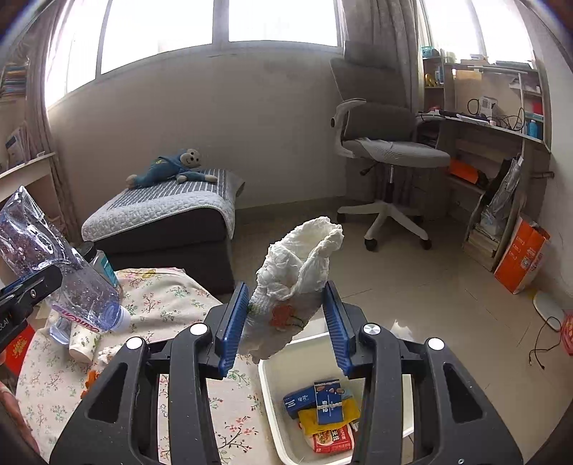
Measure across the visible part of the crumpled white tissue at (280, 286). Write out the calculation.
Actual size ≈ 3.7 cm
Opposite edges: (256, 278), (321, 300)
Size in the image = sqrt((321 - 256)^2 + (300 - 278)^2) = 69 px
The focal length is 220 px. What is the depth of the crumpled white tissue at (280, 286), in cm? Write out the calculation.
Distance from the camera = focal length * actual size / size in the image = 220 * 3.7 / 69 = 11.8 cm
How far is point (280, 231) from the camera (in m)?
1.212
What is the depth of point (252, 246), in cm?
109.6
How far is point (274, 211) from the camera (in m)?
1.364
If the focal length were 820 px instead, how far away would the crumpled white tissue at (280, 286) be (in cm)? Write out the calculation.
Distance from the camera = focal length * actual size / size in the image = 820 * 3.7 / 69 = 44.0 cm
